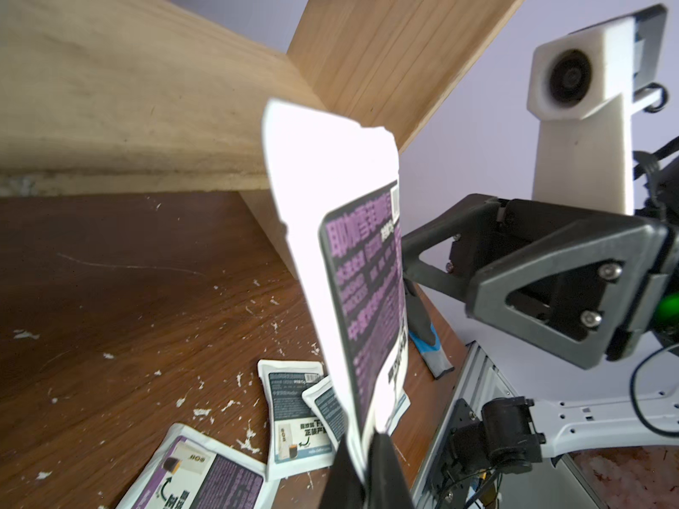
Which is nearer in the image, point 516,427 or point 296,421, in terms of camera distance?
point 296,421

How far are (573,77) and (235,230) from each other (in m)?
0.420

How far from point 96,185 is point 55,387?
0.205 m

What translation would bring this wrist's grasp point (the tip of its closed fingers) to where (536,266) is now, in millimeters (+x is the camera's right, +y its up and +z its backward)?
(69, 53, -14)

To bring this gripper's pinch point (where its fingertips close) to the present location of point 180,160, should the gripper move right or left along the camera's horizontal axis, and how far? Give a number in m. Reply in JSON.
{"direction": "left", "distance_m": 0.101}

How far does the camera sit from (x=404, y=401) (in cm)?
44.4

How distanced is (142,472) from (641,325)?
1.209 feet

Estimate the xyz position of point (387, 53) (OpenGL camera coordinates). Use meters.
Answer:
(0.052, 0.194, -0.309)

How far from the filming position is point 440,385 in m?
0.521

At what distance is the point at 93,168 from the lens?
0.151 meters

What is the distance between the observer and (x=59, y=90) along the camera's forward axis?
0.166 m

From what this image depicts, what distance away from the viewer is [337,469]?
0.073 m

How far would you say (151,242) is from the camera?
373 millimetres

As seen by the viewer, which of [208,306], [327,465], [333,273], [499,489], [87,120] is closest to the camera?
[333,273]

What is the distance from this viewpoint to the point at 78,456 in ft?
0.773

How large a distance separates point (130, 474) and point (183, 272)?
200mm

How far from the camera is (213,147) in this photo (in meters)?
0.207

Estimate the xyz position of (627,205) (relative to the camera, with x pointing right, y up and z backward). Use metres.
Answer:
(0.133, 0.021, -0.123)

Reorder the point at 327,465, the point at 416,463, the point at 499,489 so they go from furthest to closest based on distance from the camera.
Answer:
the point at 499,489 > the point at 416,463 > the point at 327,465

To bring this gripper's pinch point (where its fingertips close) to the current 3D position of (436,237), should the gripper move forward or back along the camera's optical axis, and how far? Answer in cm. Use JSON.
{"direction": "forward", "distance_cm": 6.2}

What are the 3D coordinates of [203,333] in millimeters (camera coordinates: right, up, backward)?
(-157, -88, -342)

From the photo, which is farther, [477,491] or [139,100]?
[477,491]

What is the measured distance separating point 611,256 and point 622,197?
0.119 feet

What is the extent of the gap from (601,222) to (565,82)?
73mm

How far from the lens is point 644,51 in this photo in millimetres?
122

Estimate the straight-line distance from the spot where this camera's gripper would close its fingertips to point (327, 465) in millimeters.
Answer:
295

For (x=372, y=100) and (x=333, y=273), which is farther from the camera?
(x=372, y=100)
